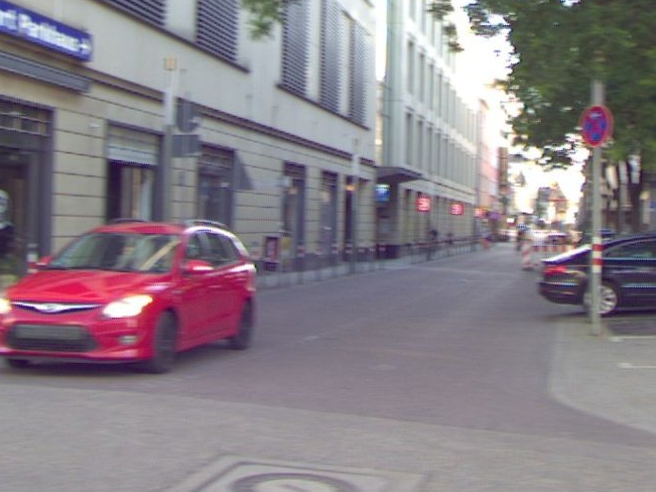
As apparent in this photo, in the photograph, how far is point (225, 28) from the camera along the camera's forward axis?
26.6 m

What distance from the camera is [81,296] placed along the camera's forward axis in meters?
9.34

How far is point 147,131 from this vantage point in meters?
22.3

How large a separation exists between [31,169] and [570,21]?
9.64 metres

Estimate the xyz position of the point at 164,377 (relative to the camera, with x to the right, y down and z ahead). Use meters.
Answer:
(-1.51, 1.16, 9.14)

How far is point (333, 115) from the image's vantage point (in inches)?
1533

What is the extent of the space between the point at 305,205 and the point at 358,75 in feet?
33.8

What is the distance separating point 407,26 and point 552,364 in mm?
48139

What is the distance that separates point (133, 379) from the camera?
8876mm

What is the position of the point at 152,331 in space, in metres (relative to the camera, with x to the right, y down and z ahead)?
(-1.72, 0.79, 9.69)

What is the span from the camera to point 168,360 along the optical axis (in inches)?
399

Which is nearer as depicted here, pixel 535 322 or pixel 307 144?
pixel 535 322

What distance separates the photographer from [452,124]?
259ft

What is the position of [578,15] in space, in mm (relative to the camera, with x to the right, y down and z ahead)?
(3585, -3171, 14224)

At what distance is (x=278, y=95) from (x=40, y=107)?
14683mm

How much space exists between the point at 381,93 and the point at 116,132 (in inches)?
1348

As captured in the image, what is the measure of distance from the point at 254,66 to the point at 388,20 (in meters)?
25.7

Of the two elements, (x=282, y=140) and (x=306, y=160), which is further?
(x=306, y=160)

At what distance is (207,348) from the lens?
11510 mm

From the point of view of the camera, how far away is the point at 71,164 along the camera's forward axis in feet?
60.7

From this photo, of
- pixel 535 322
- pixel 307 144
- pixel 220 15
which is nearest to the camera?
pixel 535 322

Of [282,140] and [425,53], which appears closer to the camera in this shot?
[282,140]

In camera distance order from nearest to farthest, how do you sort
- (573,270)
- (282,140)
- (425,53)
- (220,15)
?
(573,270)
(220,15)
(282,140)
(425,53)
